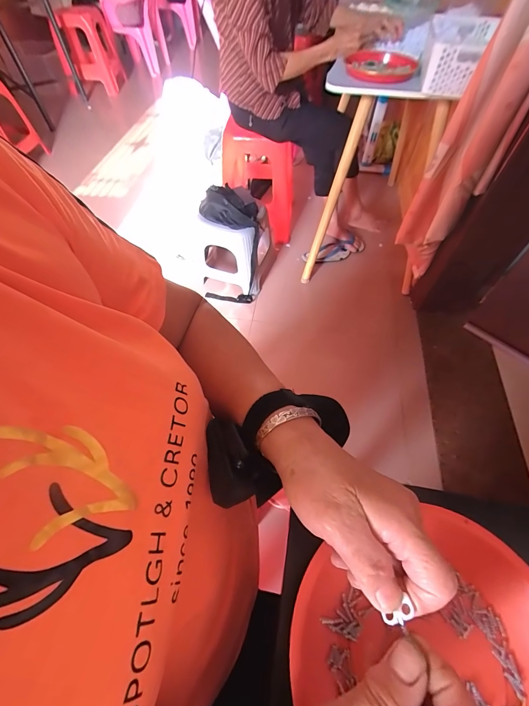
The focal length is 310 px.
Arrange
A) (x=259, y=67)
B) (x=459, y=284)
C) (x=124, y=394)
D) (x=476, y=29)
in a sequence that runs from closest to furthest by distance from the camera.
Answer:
(x=124, y=394)
(x=476, y=29)
(x=259, y=67)
(x=459, y=284)

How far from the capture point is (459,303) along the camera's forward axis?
1.27 m

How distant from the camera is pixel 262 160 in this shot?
5.195 feet

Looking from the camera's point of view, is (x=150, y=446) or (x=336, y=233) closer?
(x=150, y=446)

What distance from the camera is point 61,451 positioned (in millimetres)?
156

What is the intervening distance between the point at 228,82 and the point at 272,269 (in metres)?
0.74

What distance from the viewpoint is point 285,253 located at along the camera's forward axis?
5.252 ft

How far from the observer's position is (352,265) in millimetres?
1563

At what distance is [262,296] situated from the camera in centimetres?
149.4

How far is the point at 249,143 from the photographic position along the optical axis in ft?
4.27

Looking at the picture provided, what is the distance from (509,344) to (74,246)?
1453 mm

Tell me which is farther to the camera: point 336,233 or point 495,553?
point 336,233

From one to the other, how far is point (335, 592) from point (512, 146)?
1.07m

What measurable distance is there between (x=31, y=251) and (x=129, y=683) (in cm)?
21.8

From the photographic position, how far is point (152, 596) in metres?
0.17

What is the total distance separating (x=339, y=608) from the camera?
0.801 ft

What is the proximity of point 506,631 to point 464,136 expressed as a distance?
41.74 inches

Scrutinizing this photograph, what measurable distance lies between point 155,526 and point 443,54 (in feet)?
3.71

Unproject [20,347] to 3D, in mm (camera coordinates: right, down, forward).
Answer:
(-117, -3, 150)

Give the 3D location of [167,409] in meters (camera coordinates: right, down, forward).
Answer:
(-0.063, 0.037, 0.203)

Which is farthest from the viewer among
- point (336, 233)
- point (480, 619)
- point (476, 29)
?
point (336, 233)

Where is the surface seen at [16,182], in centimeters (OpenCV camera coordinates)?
(-13.6, -9.4, 17.3)
